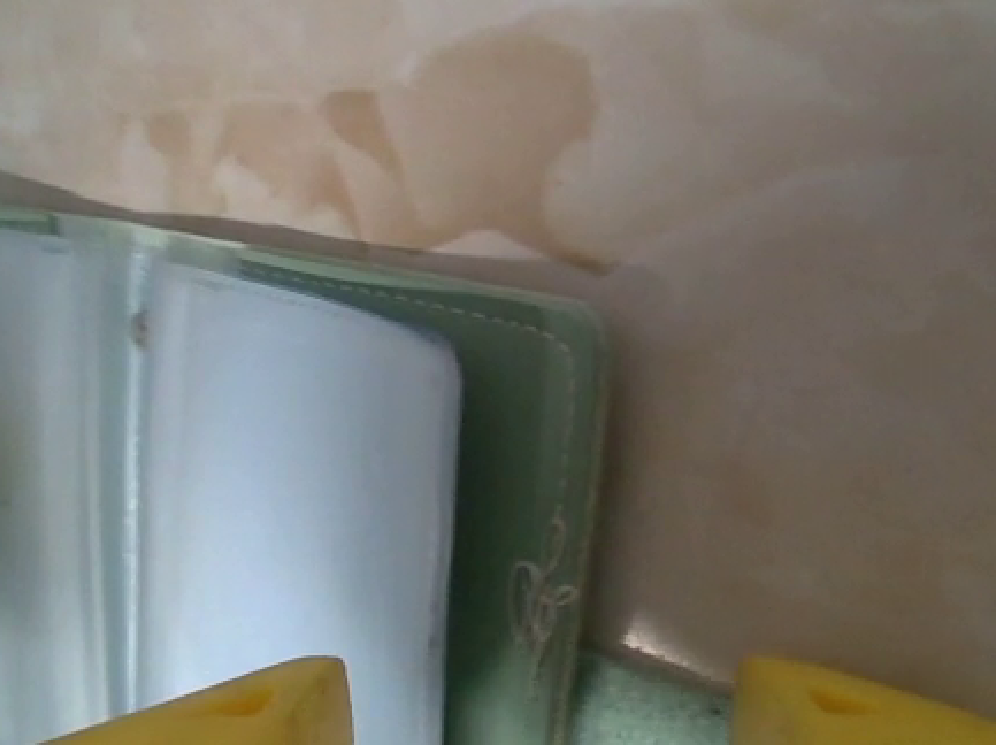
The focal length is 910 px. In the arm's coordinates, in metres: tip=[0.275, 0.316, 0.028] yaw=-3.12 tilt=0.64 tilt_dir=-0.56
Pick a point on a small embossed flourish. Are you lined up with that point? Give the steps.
Small embossed flourish: at (541, 598)
Going straight down, the gripper lands at: (608, 647)
Offset right in the picture ~ -0.008 m
Offset up in the picture ~ 0.005 m
Picture right, in the arm's axes = (cos(yaw), sin(yaw)) = (cos(-3.12), sin(-3.12)) = (-1.000, -0.022)
Picture up, in the arm's axes = (-sin(yaw), cos(yaw)) = (0.022, -1.000)
Move = offset right * picture right + offset up * picture up = -0.008 * (-1.000, -0.022) + 0.005 * (0.022, -1.000) = (0.008, -0.005) m
New position = tip + move = (0.275, 0.316) + (0.008, -0.005) = (0.283, 0.311) m
Distance to move = sqrt(0.008**2 + (-0.005)**2) = 0.009 m
Lined up (within 0.02 m)? 0.009 < 0.02, so yes
